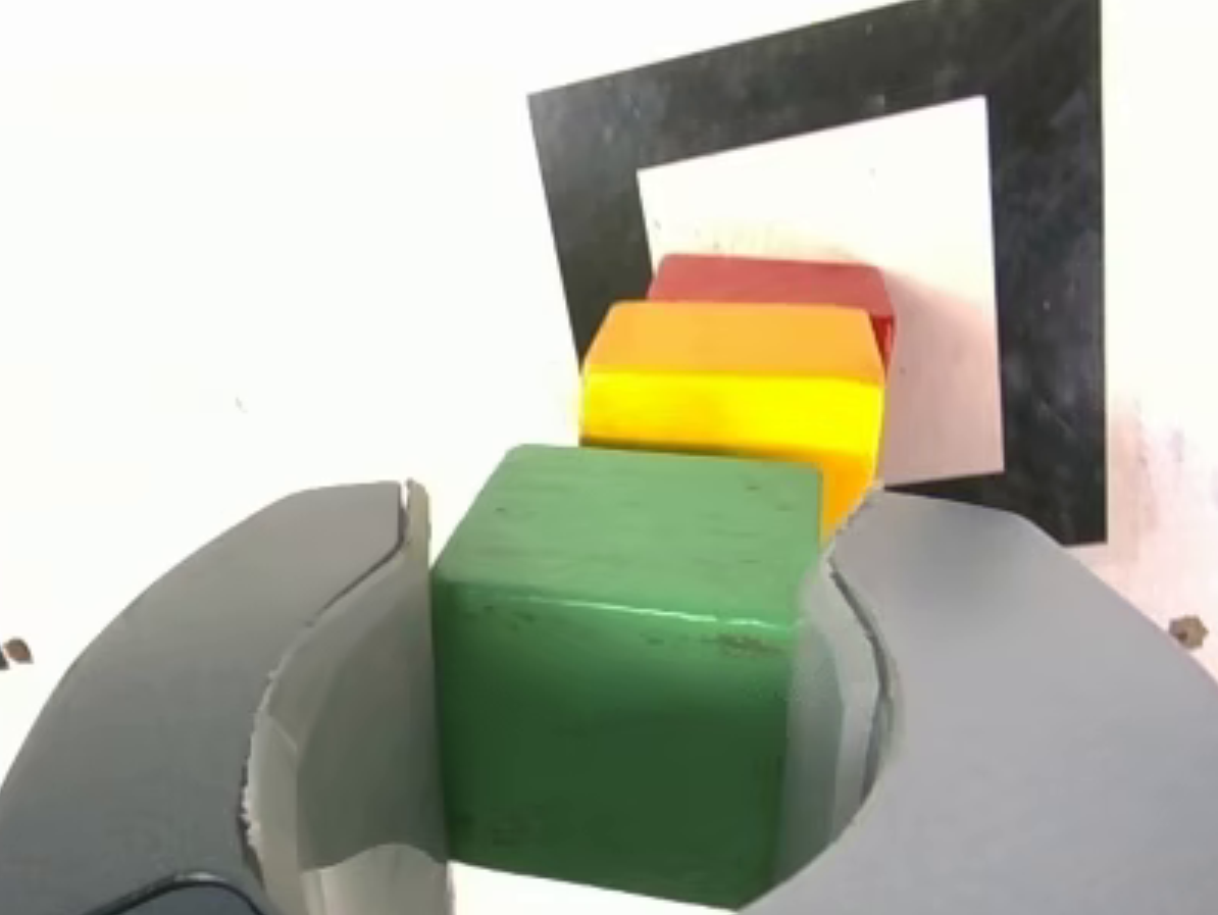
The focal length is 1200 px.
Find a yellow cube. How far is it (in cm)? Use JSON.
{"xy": [781, 380], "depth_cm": 15.9}
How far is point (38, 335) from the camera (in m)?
0.275
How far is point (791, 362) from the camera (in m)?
0.164
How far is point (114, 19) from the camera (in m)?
0.238
